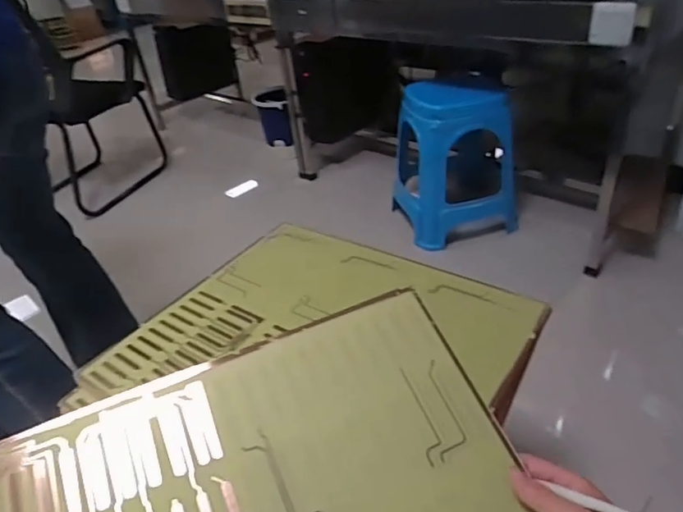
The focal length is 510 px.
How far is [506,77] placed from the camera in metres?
2.434

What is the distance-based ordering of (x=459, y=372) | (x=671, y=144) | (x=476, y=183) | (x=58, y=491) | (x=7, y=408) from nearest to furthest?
(x=58, y=491)
(x=459, y=372)
(x=7, y=408)
(x=671, y=144)
(x=476, y=183)

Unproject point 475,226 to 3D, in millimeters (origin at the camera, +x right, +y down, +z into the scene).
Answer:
(420, -94, 1599)

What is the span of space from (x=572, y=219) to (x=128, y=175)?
2093mm

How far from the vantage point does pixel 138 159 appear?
8.636 ft

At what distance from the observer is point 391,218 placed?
178.5 centimetres

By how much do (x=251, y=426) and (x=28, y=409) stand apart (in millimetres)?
637

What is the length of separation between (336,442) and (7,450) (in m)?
0.254

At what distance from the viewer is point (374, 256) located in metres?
0.803

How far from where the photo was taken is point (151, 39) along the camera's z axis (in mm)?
2558

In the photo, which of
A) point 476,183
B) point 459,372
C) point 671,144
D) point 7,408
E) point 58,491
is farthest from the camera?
point 476,183

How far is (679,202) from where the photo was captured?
1342 mm

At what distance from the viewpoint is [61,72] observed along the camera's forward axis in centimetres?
177.4

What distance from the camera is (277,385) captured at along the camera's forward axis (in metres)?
0.440

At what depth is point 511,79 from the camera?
2423 millimetres

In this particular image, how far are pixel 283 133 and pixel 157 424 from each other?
1912 millimetres

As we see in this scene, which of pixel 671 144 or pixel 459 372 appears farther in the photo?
pixel 671 144

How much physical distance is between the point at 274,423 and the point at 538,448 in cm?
169.0

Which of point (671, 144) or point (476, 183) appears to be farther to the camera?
point (476, 183)

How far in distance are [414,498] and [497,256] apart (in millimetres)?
1348

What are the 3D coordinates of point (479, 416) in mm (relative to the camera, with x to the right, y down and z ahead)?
(118, 137, 438)

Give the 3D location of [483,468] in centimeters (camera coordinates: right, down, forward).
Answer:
(11.5, 17.3, 41.5)
